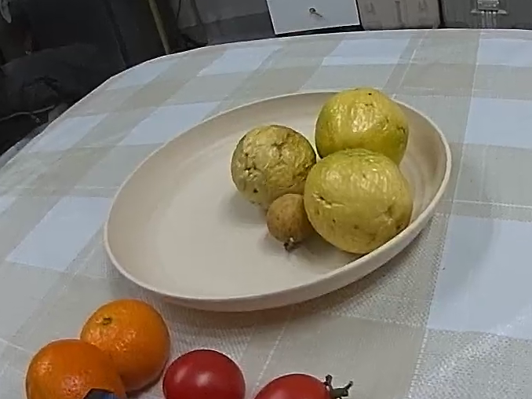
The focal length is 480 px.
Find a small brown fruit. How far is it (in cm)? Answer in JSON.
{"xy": [289, 226], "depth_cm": 23.1}
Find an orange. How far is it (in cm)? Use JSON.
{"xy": [67, 367], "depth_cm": 14.8}
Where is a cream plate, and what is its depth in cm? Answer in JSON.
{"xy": [184, 236], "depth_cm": 27.0}
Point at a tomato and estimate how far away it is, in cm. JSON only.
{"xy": [202, 386], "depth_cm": 16.5}
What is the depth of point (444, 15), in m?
1.563
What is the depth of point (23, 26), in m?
2.201
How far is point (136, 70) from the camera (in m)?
0.582
